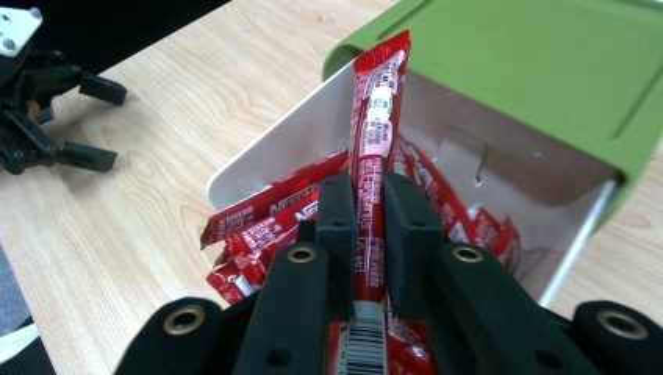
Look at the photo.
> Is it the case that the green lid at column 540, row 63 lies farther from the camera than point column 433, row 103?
no
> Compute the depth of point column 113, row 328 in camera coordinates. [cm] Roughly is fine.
24 cm
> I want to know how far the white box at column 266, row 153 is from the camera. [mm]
173 mm
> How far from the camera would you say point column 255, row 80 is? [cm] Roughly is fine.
37 cm
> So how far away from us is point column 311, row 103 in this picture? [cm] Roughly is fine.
18 cm
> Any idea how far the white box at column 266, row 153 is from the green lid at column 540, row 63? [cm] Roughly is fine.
14 cm
